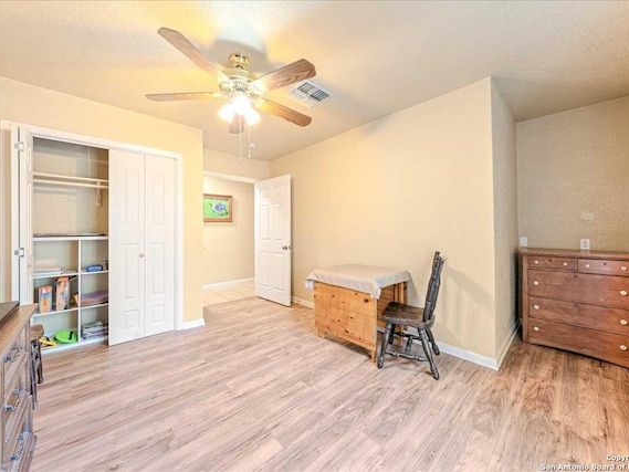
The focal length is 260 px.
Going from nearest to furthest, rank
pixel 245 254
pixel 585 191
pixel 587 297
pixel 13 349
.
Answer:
pixel 13 349 → pixel 587 297 → pixel 585 191 → pixel 245 254

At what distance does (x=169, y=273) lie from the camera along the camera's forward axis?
3.21 meters

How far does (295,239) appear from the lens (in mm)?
4457

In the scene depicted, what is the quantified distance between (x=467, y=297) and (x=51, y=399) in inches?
136

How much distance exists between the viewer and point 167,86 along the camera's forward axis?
239 centimetres

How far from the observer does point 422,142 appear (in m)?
2.76

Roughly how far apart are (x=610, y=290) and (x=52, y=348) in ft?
17.4

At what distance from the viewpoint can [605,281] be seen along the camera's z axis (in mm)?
2327

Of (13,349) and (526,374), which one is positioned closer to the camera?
(13,349)

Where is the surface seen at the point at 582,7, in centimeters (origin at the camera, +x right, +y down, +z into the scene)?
(156, -134, 154)

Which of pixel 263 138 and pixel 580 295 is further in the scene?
pixel 263 138

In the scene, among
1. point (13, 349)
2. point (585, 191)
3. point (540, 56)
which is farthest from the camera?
point (585, 191)

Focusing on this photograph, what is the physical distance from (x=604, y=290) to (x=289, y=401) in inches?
113

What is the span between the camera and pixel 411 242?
2872mm

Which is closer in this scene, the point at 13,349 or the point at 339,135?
the point at 13,349

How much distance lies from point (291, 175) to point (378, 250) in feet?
6.91

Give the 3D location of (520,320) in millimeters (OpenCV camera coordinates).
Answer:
(2494, 1020, 3192)

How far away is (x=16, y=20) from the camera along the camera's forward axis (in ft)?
5.44

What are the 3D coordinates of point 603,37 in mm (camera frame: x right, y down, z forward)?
(1943, -1341, 1771)

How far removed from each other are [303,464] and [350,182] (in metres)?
2.92

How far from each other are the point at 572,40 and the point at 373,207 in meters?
2.04

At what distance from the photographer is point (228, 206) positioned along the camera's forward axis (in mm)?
5799

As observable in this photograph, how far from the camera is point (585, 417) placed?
5.51 ft
